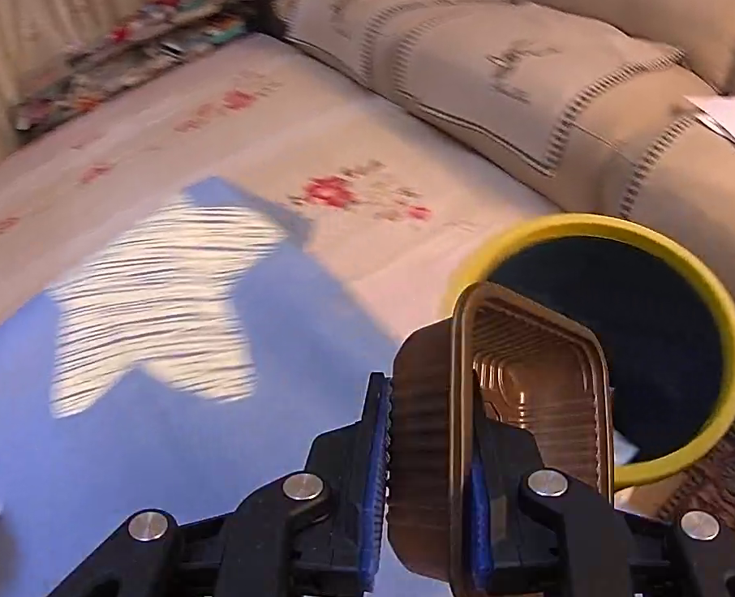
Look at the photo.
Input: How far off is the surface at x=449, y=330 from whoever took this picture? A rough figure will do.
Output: About 11 centimeters
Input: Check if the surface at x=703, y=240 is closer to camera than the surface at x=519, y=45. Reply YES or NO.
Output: YES
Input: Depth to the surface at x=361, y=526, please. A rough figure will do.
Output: About 7 centimeters
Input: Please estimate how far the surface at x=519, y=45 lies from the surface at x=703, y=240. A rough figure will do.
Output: About 64 centimeters
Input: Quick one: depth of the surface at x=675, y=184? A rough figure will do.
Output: About 73 centimeters
